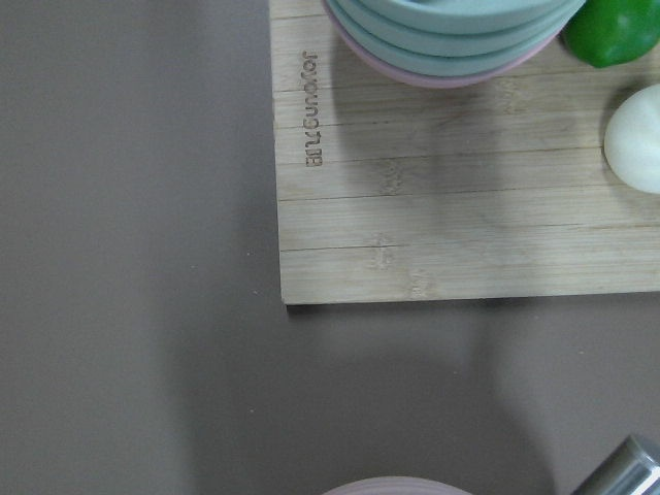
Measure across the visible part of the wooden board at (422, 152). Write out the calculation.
Actual span ≈ 19.5 cm
Edge pixels: (275, 152), (601, 152)
Apparent span = 601 − 275 = 326 px
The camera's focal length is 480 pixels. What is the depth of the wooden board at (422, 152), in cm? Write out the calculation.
Distance = focal length × actual span / apparent span = 480 × 19.5 / 326 = 28.7 cm
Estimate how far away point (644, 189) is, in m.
0.267
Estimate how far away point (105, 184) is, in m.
0.317
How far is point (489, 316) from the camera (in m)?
0.295
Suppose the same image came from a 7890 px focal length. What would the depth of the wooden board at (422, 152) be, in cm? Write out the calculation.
Distance = focal length × actual span / apparent span = 7890 × 19.5 / 326 = 471.9 cm
